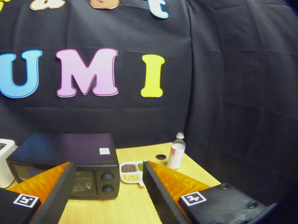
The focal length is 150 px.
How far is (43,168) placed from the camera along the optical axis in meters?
0.285

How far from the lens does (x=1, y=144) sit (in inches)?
13.96

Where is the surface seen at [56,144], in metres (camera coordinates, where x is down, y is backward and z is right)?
(0.128, -0.405, -0.289)

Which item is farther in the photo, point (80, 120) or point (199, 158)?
point (199, 158)

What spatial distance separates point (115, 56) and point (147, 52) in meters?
0.217

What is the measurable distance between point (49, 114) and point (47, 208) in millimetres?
818

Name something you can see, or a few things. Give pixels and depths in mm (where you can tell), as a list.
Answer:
- white divided tray (131, 172): 564 mm
- black toaster oven (76, 146): 415 mm
- clear bottle (176, 151)

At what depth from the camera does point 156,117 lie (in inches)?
40.17

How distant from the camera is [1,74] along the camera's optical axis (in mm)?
508

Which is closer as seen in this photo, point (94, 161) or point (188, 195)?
point (188, 195)

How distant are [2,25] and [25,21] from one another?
0.577 feet

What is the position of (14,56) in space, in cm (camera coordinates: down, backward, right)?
(-36.3, -52.4, -73.4)

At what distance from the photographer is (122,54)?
2.703 feet

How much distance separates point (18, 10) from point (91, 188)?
1174mm

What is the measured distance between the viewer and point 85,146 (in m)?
0.428

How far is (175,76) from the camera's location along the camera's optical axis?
102.1 centimetres

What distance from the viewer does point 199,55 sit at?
1.017 metres

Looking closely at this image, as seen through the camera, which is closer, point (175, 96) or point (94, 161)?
point (94, 161)
